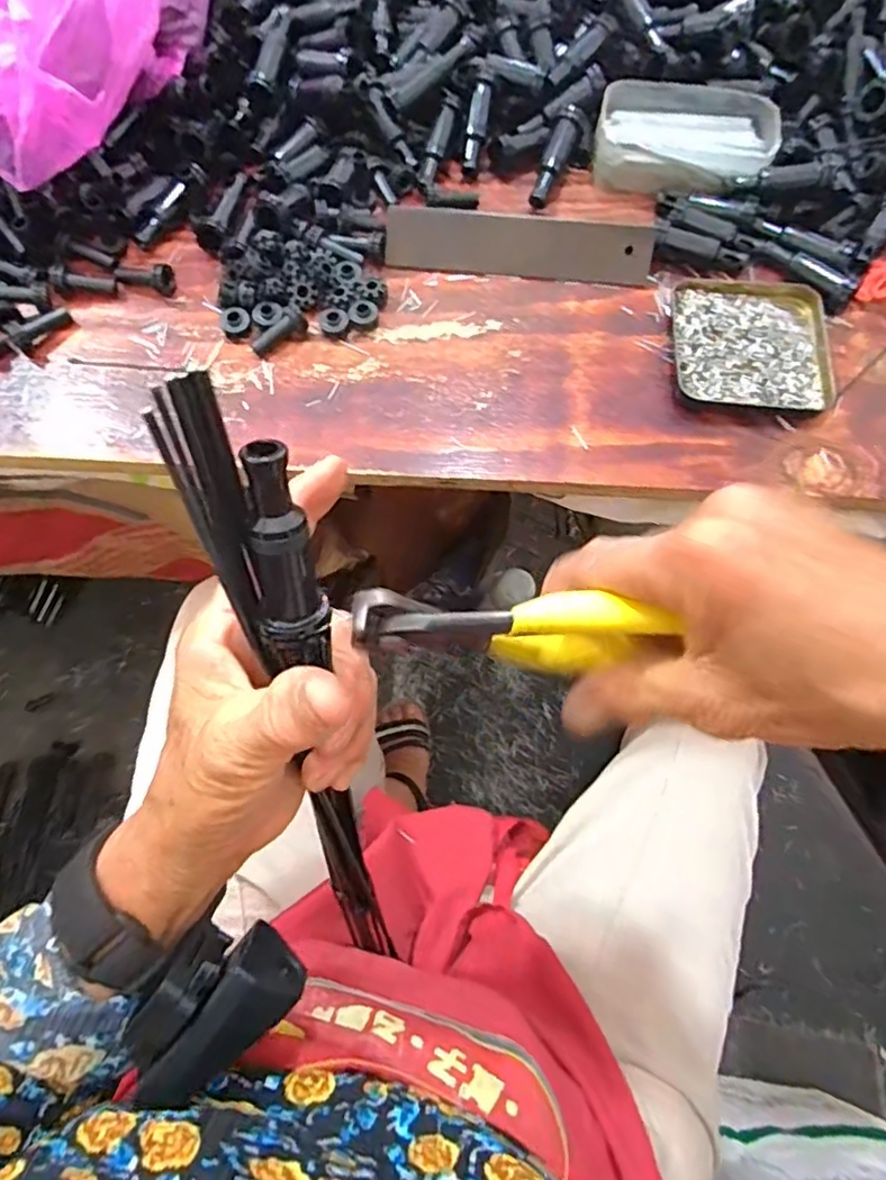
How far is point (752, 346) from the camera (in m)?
0.411
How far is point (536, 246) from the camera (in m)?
0.428
